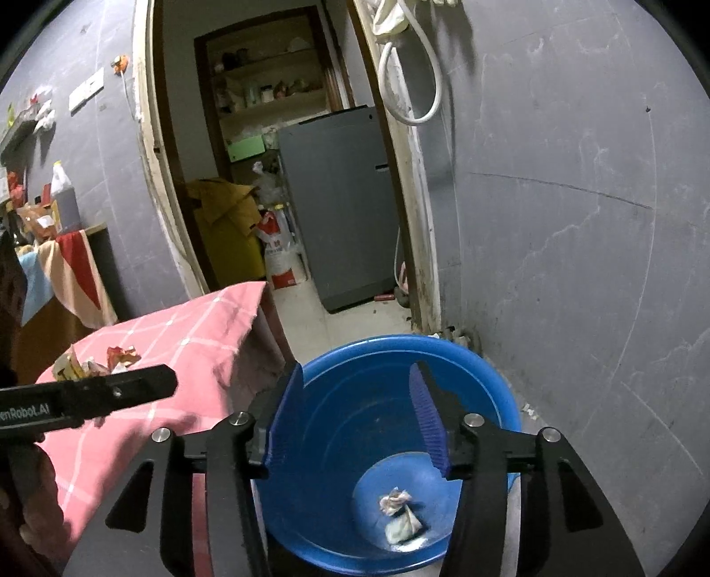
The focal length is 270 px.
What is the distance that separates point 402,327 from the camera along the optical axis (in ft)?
3.501

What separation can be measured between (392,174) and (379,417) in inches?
28.01

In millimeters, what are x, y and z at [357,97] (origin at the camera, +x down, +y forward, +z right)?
(-1231, 1369, 34)

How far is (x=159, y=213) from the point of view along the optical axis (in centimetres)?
60.5

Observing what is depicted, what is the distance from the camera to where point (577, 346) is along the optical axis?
40.0 centimetres

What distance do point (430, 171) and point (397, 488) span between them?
0.773 metres

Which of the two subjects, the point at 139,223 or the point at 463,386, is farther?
the point at 139,223

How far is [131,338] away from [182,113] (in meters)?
1.871

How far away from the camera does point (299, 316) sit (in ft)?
4.377

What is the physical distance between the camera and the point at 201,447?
6.6cm

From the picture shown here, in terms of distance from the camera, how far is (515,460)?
0.194 ft

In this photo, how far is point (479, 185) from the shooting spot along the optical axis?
0.601 metres

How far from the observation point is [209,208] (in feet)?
4.599

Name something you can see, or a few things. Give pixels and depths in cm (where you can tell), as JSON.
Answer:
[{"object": "white hose", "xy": [426, 66], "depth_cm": 53.6}, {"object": "grey wall", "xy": [577, 222], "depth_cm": 33.9}, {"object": "doorway", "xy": [275, 177]}, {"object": "cluttered counter", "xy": [57, 248]}, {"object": "grey appliance", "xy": [341, 199], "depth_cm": 105.5}, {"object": "pink checked cloth", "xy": [213, 324], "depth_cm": 29.5}]

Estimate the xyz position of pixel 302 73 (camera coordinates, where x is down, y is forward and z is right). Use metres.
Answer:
(-1.598, 1.450, -0.352)

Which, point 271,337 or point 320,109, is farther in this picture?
point 320,109

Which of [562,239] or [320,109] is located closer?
[562,239]

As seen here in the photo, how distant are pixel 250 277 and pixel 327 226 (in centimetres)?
82.2
